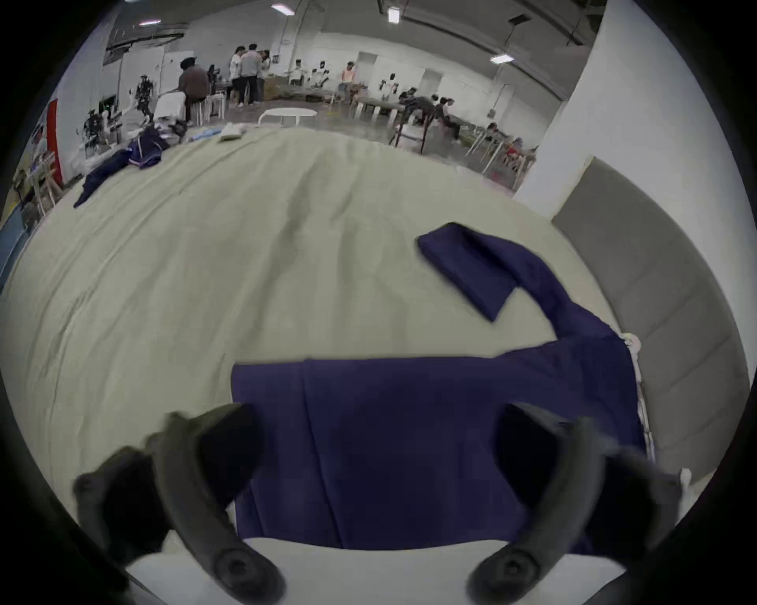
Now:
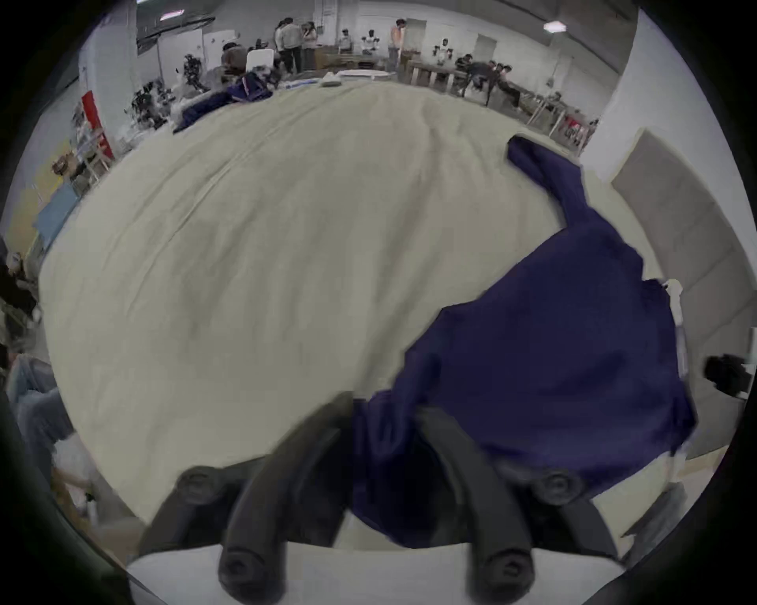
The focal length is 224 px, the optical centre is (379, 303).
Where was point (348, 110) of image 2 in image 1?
[214, 185]
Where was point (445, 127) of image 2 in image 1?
[330, 202]
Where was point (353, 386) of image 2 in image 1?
out of view
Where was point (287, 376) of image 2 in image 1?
out of view
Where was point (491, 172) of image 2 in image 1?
[369, 300]
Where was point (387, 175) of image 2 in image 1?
[188, 362]
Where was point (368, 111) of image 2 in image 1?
[236, 185]
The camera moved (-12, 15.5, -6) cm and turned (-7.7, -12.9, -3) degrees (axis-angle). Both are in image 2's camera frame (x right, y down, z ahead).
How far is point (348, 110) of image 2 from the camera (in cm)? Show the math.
Match in image 1: (214, 185)
Lens distortion: too large to triangulate
Depth by eye ≈ 33.2 cm
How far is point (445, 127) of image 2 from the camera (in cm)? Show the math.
Match in image 1: (330, 202)
Lens distortion: too large to triangulate
Depth by eye ≈ 32.7 cm
